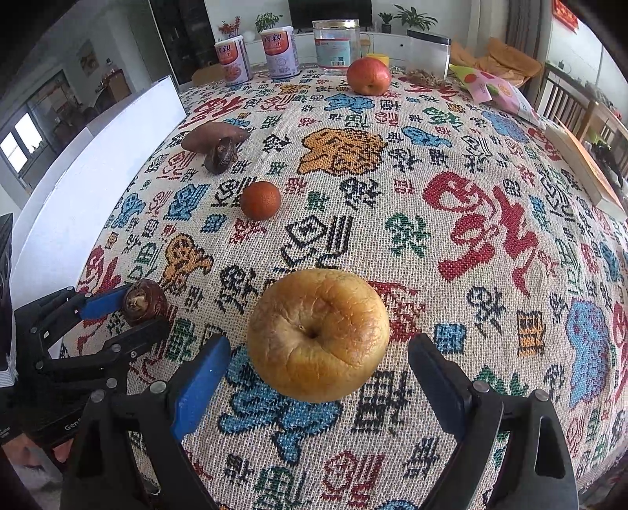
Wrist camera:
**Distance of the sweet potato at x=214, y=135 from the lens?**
About 23.1 cm

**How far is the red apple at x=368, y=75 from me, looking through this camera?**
About 25.6 cm

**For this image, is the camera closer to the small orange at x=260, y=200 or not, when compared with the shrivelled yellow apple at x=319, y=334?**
No

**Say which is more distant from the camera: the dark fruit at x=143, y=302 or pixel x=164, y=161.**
Pixel x=164, y=161

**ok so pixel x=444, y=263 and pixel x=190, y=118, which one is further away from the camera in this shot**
Pixel x=190, y=118

